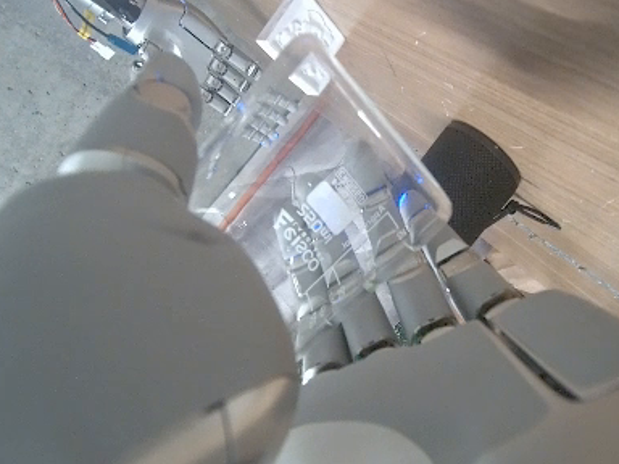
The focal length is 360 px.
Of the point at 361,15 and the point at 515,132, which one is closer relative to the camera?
the point at 515,132

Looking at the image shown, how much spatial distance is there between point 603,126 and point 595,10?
0.061 m

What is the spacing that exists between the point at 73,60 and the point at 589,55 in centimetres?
99.0

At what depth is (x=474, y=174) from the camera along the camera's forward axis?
268mm

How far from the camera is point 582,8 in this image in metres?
0.117

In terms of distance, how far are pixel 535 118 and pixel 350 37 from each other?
20.0 cm

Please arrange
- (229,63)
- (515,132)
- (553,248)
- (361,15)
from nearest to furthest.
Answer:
(515,132) < (361,15) < (553,248) < (229,63)

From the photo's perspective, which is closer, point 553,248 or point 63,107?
point 553,248

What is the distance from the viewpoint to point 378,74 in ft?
1.184

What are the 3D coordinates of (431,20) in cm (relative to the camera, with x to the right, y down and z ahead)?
(7.0, -11.0, 20.4)

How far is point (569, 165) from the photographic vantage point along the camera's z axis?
20.2 cm

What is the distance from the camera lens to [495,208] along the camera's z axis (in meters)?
0.280

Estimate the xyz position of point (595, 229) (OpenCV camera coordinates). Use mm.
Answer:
(216, -2, 240)

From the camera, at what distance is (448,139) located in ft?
0.938

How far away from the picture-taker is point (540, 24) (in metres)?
0.139

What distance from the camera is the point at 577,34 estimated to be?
0.127 m

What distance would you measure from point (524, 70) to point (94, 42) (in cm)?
46.5

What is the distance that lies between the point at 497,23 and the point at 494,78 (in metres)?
0.042

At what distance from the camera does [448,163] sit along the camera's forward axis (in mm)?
278

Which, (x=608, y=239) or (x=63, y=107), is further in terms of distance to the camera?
(x=63, y=107)

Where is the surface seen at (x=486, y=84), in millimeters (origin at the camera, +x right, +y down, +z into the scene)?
(108, -82, 209)

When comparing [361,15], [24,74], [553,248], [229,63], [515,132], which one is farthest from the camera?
[24,74]

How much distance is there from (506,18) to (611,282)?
0.915 ft
